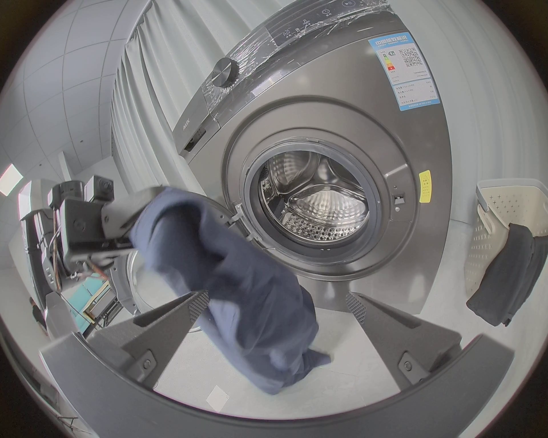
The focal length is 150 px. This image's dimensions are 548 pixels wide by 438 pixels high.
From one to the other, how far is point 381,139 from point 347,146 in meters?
0.054

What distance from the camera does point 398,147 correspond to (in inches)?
6.48

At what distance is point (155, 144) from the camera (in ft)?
3.071

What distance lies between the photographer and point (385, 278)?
30.3cm

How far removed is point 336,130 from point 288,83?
0.107 m

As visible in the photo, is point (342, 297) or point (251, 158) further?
point (342, 297)

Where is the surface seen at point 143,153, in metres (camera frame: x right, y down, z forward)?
(-1.124, -0.564, 0.950)

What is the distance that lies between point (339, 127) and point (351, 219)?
409 mm

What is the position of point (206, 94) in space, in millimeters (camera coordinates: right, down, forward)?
(-146, -268, 243)

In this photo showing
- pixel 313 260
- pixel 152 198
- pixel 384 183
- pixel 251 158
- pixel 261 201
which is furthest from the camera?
pixel 261 201

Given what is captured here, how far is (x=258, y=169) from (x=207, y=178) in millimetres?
184

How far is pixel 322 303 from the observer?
51.4cm

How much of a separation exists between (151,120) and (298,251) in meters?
1.444

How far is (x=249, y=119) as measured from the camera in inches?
9.82

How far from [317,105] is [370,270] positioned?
0.367 m

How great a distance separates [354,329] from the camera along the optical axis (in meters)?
0.417

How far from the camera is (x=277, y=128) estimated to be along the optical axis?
244 mm

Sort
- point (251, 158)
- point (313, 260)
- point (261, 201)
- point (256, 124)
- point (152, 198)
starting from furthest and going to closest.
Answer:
point (261, 201), point (313, 260), point (251, 158), point (256, 124), point (152, 198)

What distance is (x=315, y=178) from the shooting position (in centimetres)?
56.9

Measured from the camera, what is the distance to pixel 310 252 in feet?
1.374

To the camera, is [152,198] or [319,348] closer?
[152,198]

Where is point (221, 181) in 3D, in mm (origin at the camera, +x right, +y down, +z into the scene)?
(-143, -102, 386)

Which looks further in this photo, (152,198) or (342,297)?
(342,297)
